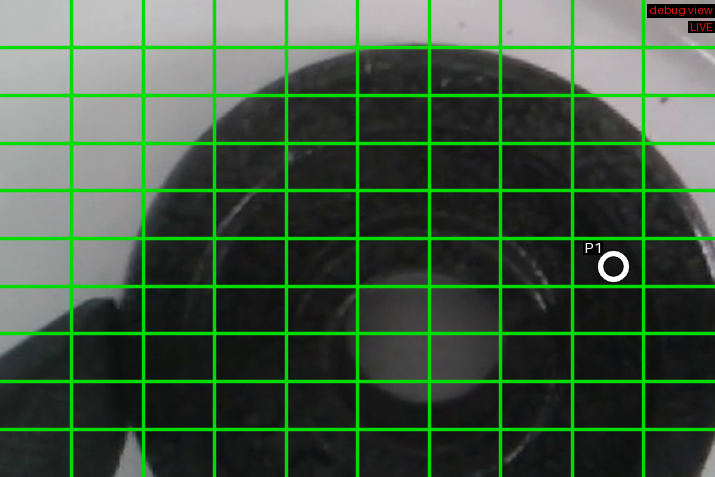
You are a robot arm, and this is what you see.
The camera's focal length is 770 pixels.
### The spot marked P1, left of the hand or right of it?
Right

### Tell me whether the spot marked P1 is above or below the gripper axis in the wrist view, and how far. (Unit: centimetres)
Up: 1.5cm

